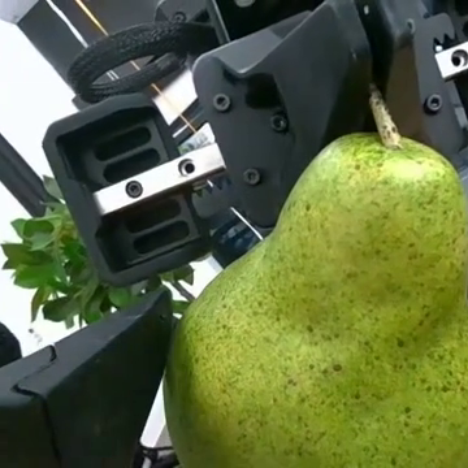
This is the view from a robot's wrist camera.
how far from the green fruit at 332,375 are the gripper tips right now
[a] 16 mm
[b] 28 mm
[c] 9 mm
b

